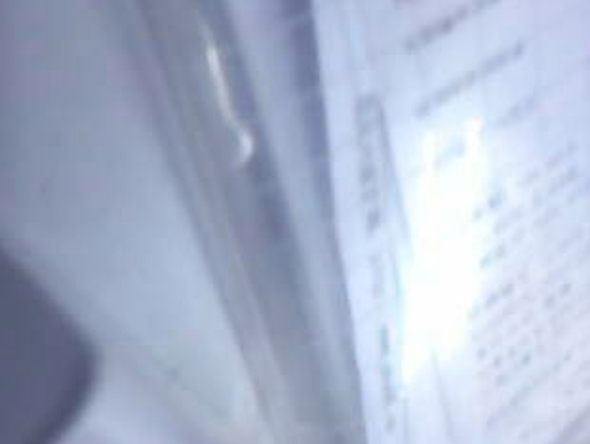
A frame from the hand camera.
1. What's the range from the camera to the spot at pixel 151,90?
The distance between the lens and the spot at pixel 151,90 is 10.1cm.
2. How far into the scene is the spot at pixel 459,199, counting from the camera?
In this image, the depth of the spot at pixel 459,199 is roughly 13.2cm.
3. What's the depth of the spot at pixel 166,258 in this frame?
In this image, the depth of the spot at pixel 166,258 is roughly 11.3cm.
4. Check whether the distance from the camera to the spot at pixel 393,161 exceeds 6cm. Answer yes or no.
yes
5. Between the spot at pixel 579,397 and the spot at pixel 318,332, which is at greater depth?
In this photo, of the spot at pixel 579,397 and the spot at pixel 318,332, the more distant one is the spot at pixel 579,397.
